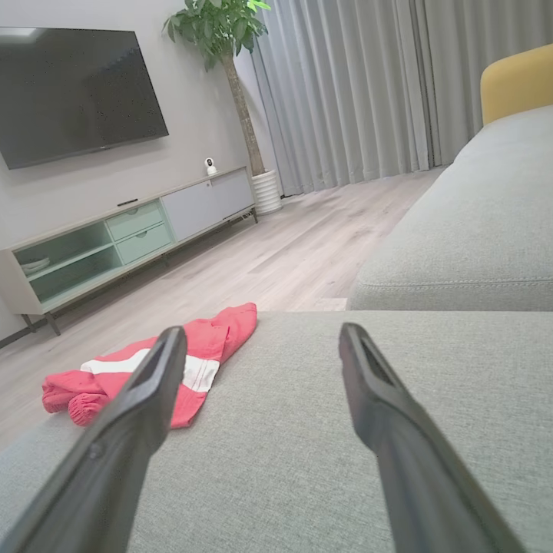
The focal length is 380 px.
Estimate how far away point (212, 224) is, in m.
2.884
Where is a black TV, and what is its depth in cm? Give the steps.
Pixel: (61, 81)
Edge pixels: (45, 29), (73, 155)
Size in pixels = √((73 − 45)² + (155 − 29)²) = 129 px
Real size ≈ 73.1 cm
Distance from the camera = focal length × real size ÷ size in pixels = 380 × 73.1 ÷ 129 = 215.3 cm
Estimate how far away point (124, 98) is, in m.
2.583
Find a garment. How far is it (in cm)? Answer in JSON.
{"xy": [81, 390], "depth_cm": 41.1}
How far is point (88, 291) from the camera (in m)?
2.133
